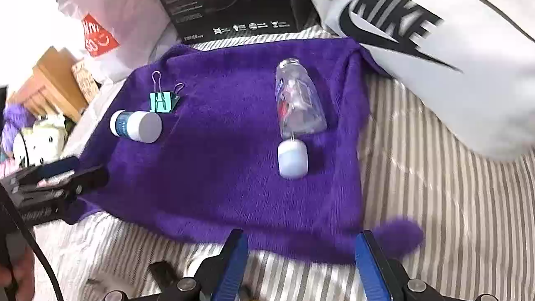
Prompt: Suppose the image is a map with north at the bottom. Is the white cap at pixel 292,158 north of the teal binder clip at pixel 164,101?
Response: yes

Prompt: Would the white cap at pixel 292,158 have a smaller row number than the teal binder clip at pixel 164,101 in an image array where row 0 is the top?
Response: no

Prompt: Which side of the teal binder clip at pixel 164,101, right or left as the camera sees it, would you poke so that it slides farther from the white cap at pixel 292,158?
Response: right

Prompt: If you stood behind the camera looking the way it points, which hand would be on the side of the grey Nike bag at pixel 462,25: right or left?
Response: right

